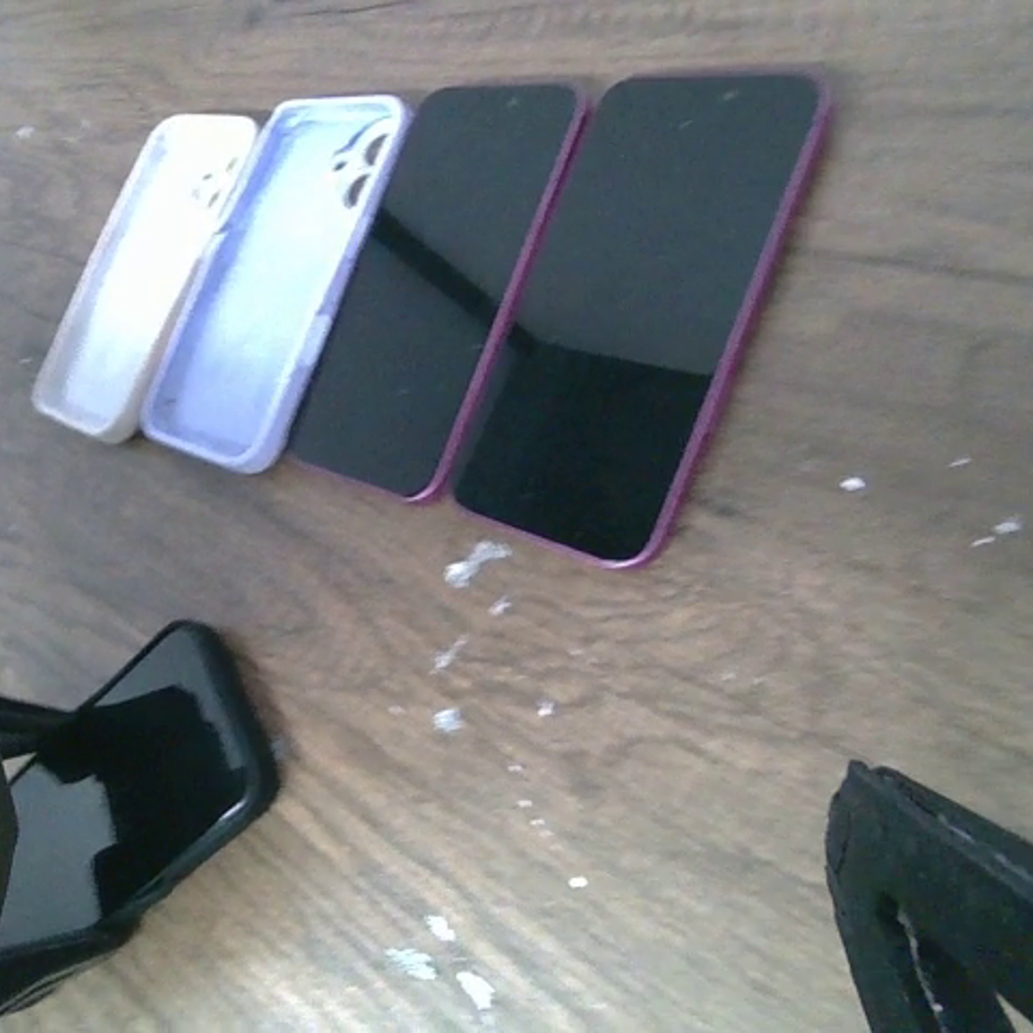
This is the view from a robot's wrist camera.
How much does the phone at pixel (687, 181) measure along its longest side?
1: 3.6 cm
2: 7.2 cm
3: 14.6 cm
3: 14.6 cm
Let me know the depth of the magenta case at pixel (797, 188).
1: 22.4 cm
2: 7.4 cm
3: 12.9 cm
1: 22.4 cm
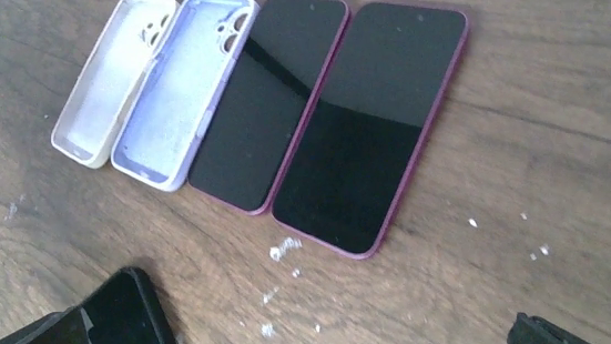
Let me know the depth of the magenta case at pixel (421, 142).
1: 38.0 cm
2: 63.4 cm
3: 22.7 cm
3: 22.7 cm
